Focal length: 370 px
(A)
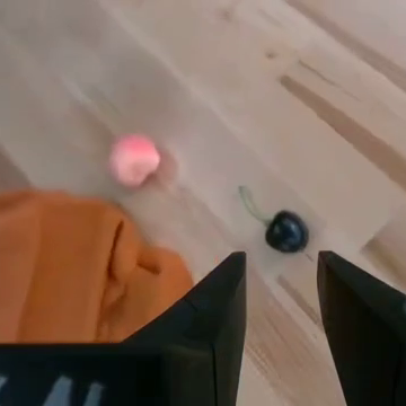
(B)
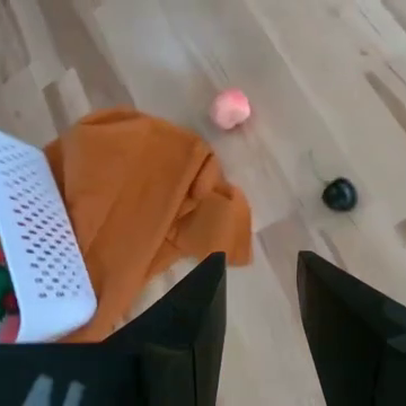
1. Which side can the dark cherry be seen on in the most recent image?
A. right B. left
A.
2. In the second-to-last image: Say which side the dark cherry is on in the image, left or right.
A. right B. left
A.
